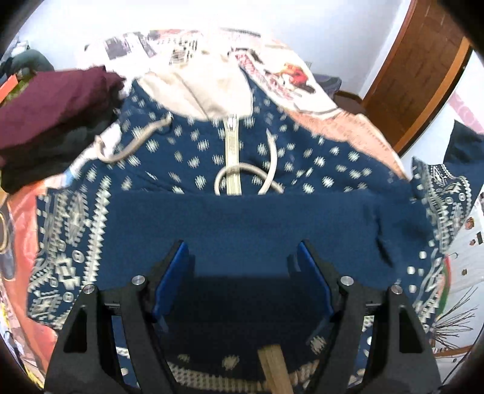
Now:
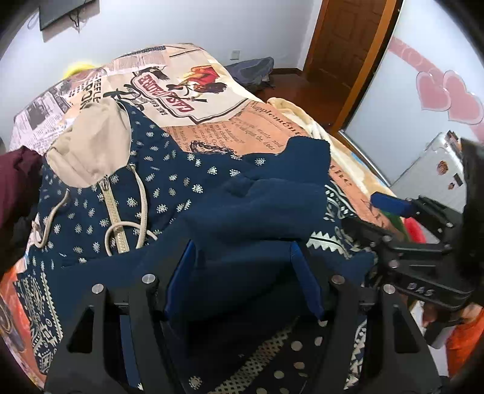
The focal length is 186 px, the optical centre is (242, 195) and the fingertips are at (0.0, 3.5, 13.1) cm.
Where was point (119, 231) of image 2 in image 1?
[236, 173]
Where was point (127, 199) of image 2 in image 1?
[258, 145]
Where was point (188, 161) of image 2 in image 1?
[311, 138]
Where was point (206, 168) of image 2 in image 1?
[328, 148]
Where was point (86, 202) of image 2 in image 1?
[196, 134]
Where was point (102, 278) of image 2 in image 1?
[211, 219]
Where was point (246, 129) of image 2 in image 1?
[343, 132]
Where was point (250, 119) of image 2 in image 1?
[346, 125]
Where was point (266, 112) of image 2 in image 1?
[360, 124]
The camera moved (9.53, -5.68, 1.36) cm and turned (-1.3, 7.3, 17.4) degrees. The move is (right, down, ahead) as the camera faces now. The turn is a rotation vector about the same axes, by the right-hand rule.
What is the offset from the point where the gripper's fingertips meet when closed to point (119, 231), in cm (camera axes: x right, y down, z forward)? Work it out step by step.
Match in image 1: (236, 173)
Lens distortion: too large to triangulate
Estimated depth ~ 16.5 cm
Right of the camera ~ -13.2 cm
Down from the camera ~ 3.8 cm
Offset = (right, down, depth) - fingertips = (-13.2, 3.8, 16.5) - (0.0, 3.5, 13.1) = (-13.2, 0.3, 3.4) cm
Would the fingertips close on that exact spot? no
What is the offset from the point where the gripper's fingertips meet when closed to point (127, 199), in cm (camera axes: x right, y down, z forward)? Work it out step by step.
Match in image 1: (258, 145)
Lens distortion: too large to triangulate
Estimated depth ~ 16.8 cm
Right of the camera ~ -12.0 cm
Down from the camera ~ 0.4 cm
Offset = (right, down, depth) - fingertips = (-12.0, 0.4, 16.8) - (0.0, 3.5, 13.1) = (-12.0, -3.1, 3.7) cm
Would the fingertips close on that exact spot? no
